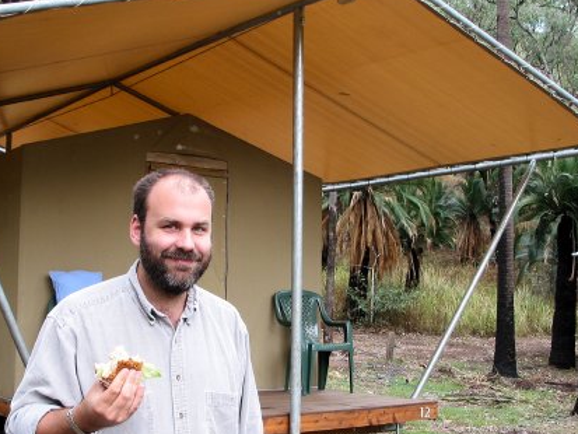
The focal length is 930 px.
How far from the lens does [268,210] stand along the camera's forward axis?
8251mm

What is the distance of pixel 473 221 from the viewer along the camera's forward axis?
910 inches

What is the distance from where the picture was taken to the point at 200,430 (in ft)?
7.14

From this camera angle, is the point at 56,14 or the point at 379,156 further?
the point at 379,156

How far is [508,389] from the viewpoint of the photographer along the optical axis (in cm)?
1286

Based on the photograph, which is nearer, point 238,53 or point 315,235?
point 238,53

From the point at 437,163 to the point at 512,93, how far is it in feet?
6.33

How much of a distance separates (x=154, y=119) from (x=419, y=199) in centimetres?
1558

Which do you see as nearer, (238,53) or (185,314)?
(185,314)

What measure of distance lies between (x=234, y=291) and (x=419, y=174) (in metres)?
2.08

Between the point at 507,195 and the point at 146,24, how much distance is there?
8.42 metres

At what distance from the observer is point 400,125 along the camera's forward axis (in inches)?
294

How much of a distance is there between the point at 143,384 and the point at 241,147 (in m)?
6.18

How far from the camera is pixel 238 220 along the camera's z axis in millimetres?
8043

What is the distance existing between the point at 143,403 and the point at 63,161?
5353 mm

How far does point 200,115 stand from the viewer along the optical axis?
7919 millimetres

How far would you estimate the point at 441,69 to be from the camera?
624 centimetres

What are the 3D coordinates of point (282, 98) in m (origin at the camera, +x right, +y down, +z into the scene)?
(-0.06, -0.94, 7.40)

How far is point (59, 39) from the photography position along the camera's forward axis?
5409 mm

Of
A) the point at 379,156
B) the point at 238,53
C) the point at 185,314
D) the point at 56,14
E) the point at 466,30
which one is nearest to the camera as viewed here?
the point at 185,314

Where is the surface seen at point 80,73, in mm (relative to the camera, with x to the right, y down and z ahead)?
(-1553, -1069, 6859)

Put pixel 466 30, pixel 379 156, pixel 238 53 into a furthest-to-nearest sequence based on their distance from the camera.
pixel 379 156, pixel 238 53, pixel 466 30

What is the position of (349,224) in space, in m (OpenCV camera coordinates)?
(1.23, 0.16, 19.01)
